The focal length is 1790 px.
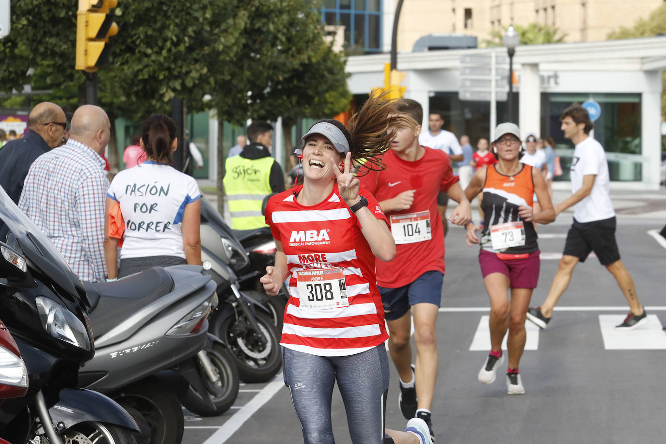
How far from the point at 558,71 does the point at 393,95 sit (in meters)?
33.8

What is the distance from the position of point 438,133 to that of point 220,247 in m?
14.7

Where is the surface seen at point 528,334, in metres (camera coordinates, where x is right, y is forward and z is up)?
(1.89, 17.28, -1.09)

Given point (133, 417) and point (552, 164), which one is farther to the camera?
point (552, 164)

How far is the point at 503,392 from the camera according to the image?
13067 millimetres

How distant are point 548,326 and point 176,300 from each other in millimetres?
9162

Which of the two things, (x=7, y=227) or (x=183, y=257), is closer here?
(x=7, y=227)

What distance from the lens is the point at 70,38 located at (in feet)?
68.6

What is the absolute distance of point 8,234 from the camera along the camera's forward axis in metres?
6.38

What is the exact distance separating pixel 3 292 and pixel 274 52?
94.6 feet

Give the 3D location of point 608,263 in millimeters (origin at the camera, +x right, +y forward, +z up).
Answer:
(2687, 17422, -404)

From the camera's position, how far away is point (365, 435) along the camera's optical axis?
750 cm

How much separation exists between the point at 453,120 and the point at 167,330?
63.1 meters

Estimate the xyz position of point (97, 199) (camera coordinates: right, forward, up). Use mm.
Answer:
(-1410, 10682, 132)

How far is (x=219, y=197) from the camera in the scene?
39.9 m

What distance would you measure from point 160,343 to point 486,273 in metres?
4.27

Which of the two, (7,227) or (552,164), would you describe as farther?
(552,164)

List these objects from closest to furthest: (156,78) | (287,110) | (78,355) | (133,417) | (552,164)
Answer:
(78,355), (133,417), (156,78), (287,110), (552,164)

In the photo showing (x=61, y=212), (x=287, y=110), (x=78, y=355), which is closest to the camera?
(x=78, y=355)

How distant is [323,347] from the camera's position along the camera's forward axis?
741cm

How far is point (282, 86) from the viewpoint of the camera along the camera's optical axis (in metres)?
42.2

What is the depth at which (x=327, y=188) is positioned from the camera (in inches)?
297

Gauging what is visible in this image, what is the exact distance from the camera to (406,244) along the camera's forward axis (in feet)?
35.6
